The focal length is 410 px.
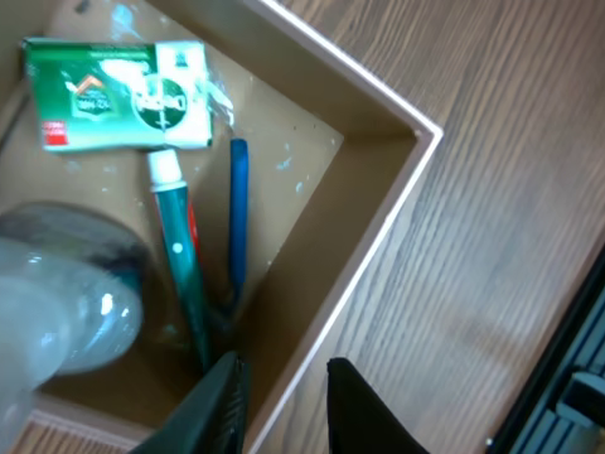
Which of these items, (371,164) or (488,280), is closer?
(371,164)

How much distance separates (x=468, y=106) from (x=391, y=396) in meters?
0.23

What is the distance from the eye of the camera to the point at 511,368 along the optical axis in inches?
14.50

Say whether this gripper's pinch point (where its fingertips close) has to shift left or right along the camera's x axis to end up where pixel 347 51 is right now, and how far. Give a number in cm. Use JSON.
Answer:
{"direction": "right", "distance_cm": 3.4}

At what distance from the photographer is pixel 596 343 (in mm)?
367

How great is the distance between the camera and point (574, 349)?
361mm

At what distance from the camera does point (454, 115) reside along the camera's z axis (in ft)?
1.00

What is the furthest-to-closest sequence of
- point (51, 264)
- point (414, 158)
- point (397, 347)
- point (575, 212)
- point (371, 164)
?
point (575, 212) → point (397, 347) → point (371, 164) → point (414, 158) → point (51, 264)

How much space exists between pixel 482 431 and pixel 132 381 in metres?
0.32

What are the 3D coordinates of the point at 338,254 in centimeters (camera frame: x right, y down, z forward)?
(1.7, 1.3, 20.4)

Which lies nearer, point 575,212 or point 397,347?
point 397,347

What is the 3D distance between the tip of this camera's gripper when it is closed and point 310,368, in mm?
226

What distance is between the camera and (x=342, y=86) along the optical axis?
0.615 ft

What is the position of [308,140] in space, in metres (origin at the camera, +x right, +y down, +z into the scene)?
(0.003, -0.057, 0.273)

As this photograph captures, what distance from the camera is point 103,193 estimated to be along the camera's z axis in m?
0.24

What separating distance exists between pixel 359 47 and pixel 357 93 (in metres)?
0.10

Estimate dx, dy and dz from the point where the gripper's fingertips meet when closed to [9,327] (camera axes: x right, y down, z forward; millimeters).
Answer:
(-81, -5, 20)

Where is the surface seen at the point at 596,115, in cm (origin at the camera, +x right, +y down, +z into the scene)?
(24.0, -9.1, 34.2)

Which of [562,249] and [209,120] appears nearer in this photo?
[209,120]

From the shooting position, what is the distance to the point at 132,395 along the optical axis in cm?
19.7

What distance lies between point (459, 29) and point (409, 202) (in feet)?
0.41

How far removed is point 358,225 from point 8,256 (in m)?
0.14

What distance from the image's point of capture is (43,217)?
0.660ft

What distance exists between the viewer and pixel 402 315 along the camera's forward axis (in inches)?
12.76

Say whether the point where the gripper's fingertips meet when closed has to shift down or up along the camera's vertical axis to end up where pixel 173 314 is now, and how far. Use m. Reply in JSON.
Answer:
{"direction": "down", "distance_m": 0.024}

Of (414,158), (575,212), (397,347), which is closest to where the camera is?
(414,158)

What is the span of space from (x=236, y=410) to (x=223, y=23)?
178 millimetres
